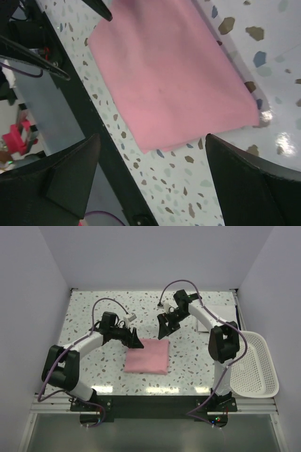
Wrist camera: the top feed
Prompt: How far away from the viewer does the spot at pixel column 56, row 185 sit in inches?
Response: 3.2

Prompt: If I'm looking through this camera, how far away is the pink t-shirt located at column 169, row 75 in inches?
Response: 9.6

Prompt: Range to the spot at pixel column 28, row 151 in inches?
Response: 39.1

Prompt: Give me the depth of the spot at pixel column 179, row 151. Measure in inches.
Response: 11.8

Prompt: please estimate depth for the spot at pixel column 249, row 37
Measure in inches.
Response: 7.2

